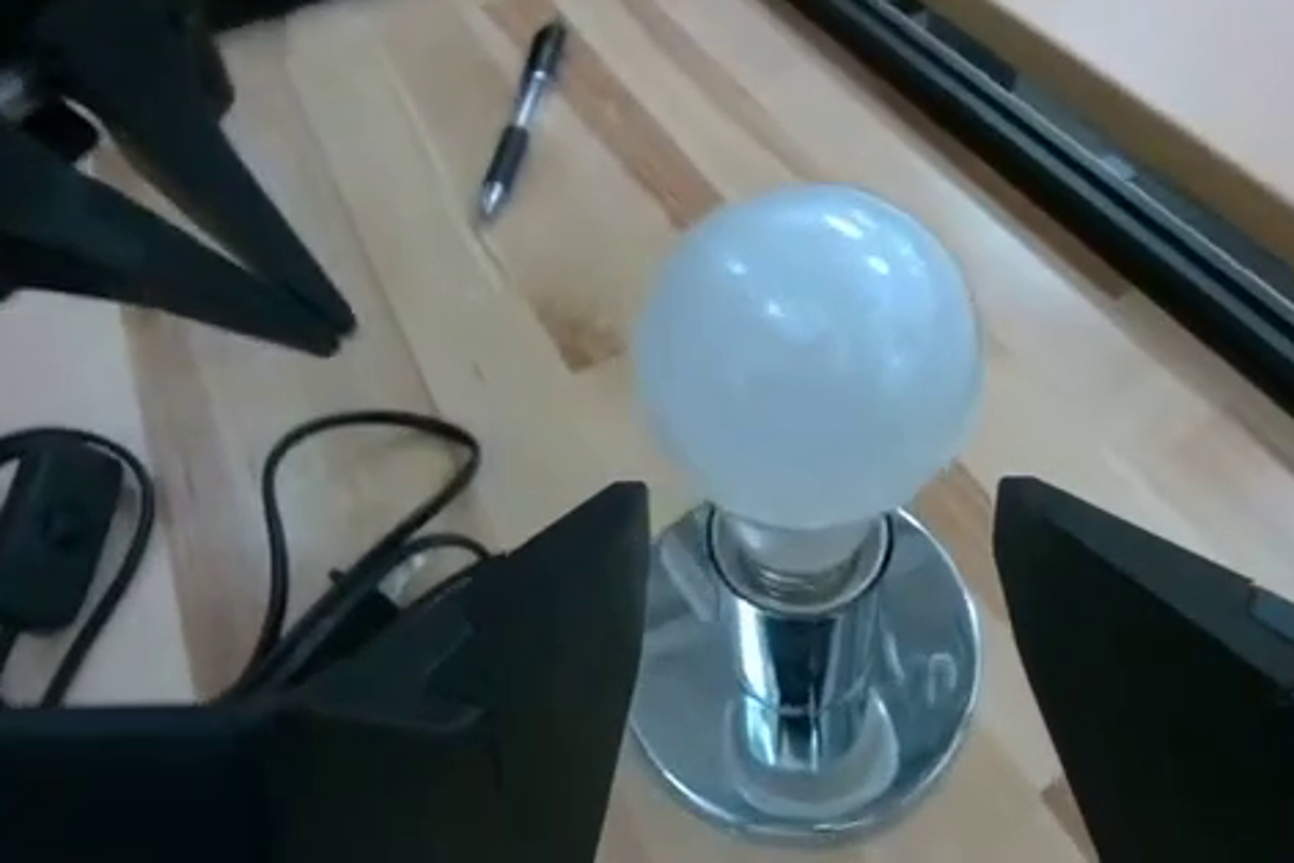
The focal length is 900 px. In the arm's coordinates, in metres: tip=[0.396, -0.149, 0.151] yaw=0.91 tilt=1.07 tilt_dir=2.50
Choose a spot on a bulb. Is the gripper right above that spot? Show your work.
Bulb: pixel (809, 372)
Spot straight below the gripper: (837, 824)
Gap right in the picture ≈ -0.005 m
Gap up in the picture ≈ 0.026 m
Picture right, in the arm's axes = (cos(yaw), sin(yaw)) = (cos(0.91), sin(0.91)) = (0.614, 0.790)
Picture up, in the arm's axes = (-sin(yaw), cos(yaw)) = (-0.790, 0.614)
Move = gap right · picture right + gap up · picture up = -0.005 · (0.614, 0.790) + 0.026 · (-0.790, 0.614) = (-0.024, 0.012) m
Target = tip + move = (0.396, -0.149) + (-0.024, 0.012) = (0.372, -0.137) m
Length of the move = √((-0.024)² + 0.012²) = 0.027 m
Lined up (within 0.02 m)? 0.027 ≥ 0.02, so no
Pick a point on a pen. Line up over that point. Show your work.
Pen: pixel (553, 37)
Spot straight below the gripper: (837, 824)
Gap right in the picture ≈ -0.123 m
Gap up in the picture ≈ 0.358 m
Picture right, in the arm's axes = (cos(yaw), sin(yaw)) = (cos(0.91), sin(0.91)) = (0.614, 0.790)
Picture up, in the arm's axes = (-sin(yaw), cos(yaw)) = (-0.790, 0.614)
Move = gap right · picture right + gap up · picture up = -0.123 · (0.614, 0.790) + 0.358 · (-0.790, 0.614) = (-0.358, 0.123) m
Target = tip + move = (0.396, -0.149) + (-0.358, 0.123) = (0.038, -0.026) m
Length of the move = √((-0.358)² + 0.123²) = 0.379 m
Lined up to begin with (within 0.02 m)? 0.379 ≥ 0.02, so no
